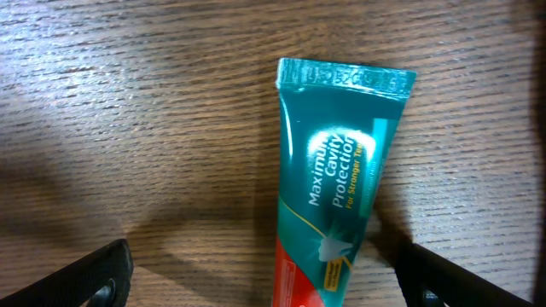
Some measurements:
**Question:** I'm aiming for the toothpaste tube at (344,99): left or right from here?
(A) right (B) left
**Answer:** (A)

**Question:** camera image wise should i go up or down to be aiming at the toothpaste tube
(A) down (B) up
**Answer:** (B)

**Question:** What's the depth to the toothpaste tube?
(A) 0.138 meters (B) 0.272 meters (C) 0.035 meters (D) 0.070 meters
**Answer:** (D)

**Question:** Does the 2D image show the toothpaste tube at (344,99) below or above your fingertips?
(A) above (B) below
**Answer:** (A)

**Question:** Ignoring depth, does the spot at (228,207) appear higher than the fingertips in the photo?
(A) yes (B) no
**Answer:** (A)

